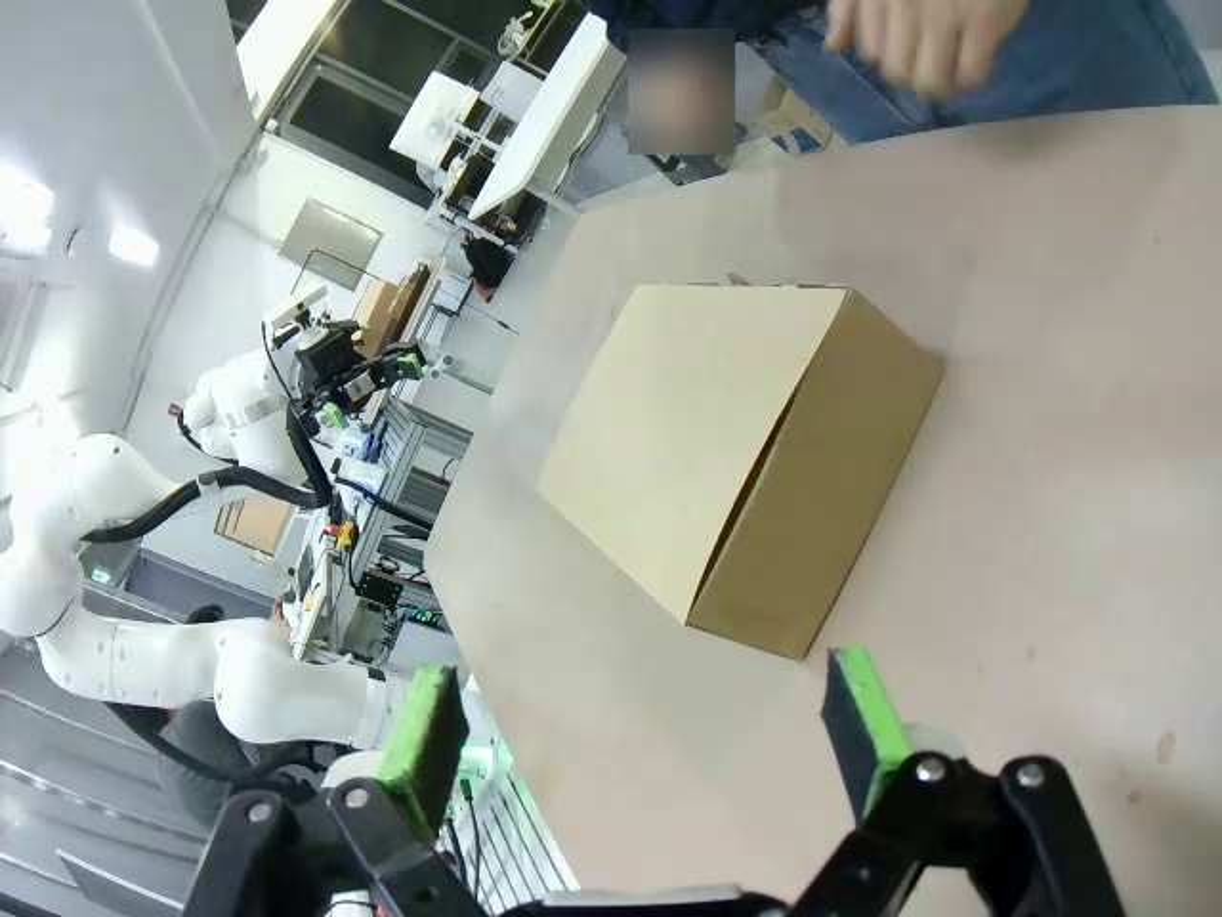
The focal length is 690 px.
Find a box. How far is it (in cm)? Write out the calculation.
Location: (739, 428)
Edge pixels: (655, 598), (810, 287)
Span in the image = √((810 - 655)² + (598 - 287)²) = 347 px
True span ≈ 18.1 cm
Distance from the camera = focal length × true span / span in the image = 690 × 18.1 / 347 = 36.0 cm
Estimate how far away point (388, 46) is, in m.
4.910
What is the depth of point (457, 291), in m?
5.273
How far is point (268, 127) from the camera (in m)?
4.738
